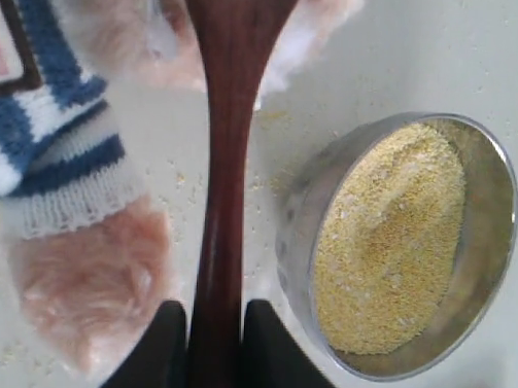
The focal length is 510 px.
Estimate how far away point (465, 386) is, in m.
0.406
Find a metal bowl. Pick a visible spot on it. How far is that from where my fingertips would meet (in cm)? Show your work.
Where the fingertips would meet: at (214, 337), depth ≈ 12.0 cm
Metal bowl: at (485, 245), depth ≈ 28.5 cm
Ahead = object depth - fingertip depth = 28.5 - 12.0 = 16.5 cm
Right of the fingertips ≈ 15.0 cm
Down from the fingertips ≈ -0.8 cm
Straight-line distance = sqrt(ahead^2 + right^2 + down^2) = sqrt(16.5^2 + 15.0^2 + (-0.8)^2) = 22.3 cm
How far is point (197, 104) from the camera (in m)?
0.252
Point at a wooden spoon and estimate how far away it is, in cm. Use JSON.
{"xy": [238, 13], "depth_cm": 10.6}
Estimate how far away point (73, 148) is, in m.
0.146
